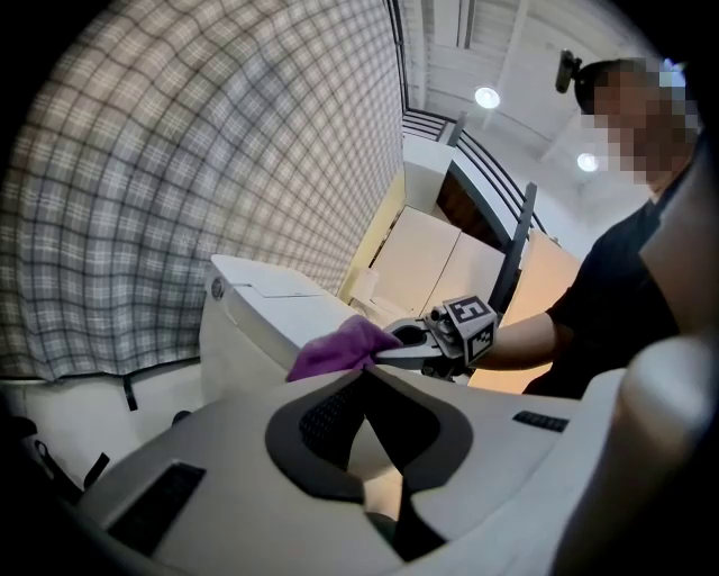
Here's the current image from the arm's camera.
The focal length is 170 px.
> How far is the toilet at column 263, row 309 from me, looking through this camera? Don't use digits. Answer "can't see it" if you can't see it.
One foot
> Does the spot at pixel column 303, row 197 lie farther from the camera than the spot at pixel column 456, row 155?
No
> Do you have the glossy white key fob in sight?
No
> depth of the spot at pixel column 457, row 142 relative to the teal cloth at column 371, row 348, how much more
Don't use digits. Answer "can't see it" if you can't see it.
can't see it
> how far away is the spot at pixel column 307, row 329 from the camera in this shot
Don't use digits.
One foot
